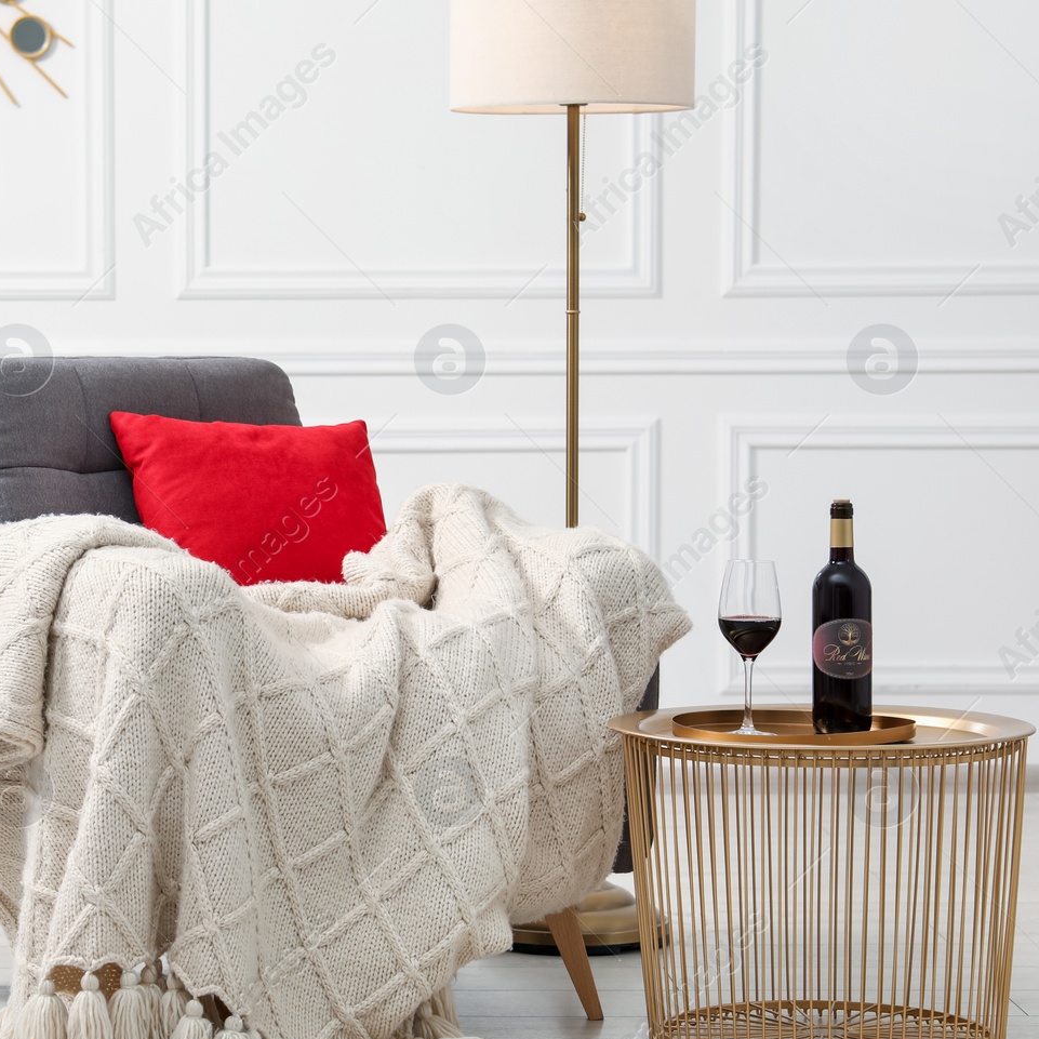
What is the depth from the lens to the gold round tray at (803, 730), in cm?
354.6
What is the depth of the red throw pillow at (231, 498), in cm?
459.8
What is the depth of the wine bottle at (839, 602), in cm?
344.3
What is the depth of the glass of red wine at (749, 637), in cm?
356.4
